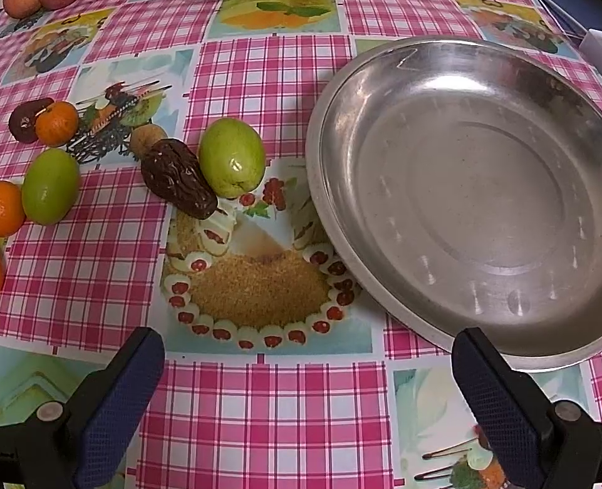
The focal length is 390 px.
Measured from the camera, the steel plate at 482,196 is 219 millimetres away.
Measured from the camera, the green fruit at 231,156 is 196 millimetres away.
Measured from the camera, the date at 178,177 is 202 millimetres away.
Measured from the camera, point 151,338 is 98 millimetres away.
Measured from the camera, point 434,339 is 154 millimetres away.
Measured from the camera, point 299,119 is 248 millimetres away.
